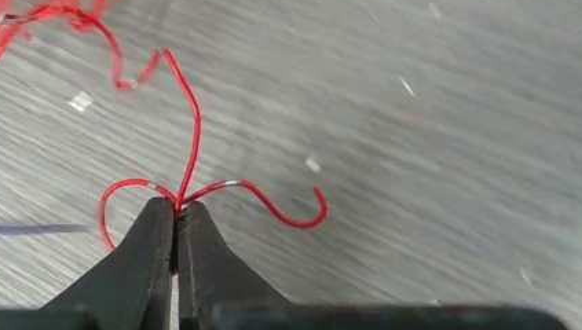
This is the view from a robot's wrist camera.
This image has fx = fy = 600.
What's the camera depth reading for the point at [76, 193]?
about 19 centimetres
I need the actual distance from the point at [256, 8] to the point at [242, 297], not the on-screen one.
about 11 centimetres
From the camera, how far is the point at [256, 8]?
about 18 centimetres
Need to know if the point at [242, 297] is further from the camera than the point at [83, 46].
no
